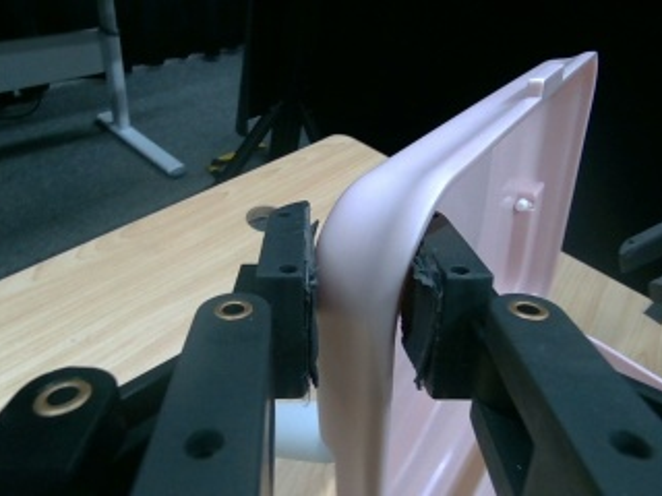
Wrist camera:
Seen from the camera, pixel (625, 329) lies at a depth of 0.490 m.
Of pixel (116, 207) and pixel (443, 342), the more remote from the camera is pixel (116, 207).
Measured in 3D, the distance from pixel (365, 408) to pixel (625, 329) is 0.502 m.
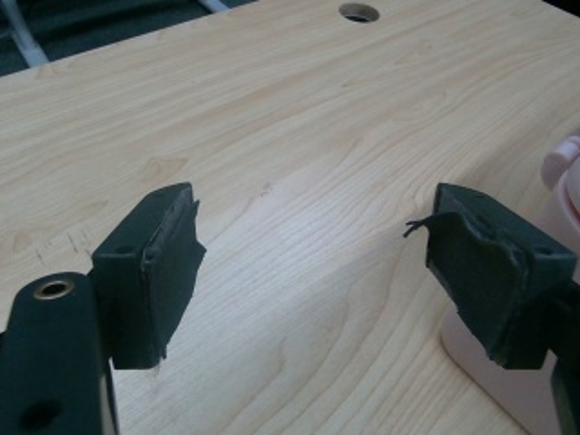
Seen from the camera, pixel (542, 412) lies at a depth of 0.189 m.
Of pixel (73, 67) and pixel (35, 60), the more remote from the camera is pixel (35, 60).
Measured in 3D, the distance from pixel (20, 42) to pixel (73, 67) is 1.337 m.
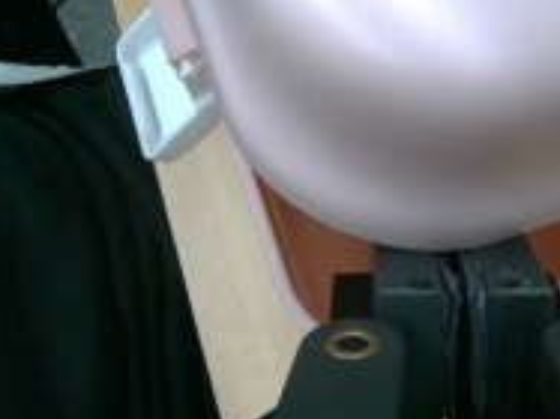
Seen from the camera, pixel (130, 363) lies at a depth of 0.290 m.
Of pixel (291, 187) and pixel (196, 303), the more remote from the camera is pixel (196, 303).
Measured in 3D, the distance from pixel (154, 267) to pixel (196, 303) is 0.037 m.
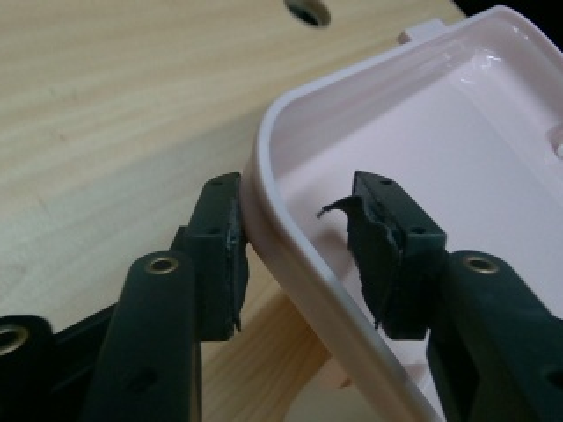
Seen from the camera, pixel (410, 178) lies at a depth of 0.187 m.
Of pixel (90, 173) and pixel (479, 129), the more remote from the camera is pixel (479, 129).
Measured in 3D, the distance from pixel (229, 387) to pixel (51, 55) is 0.209 m.
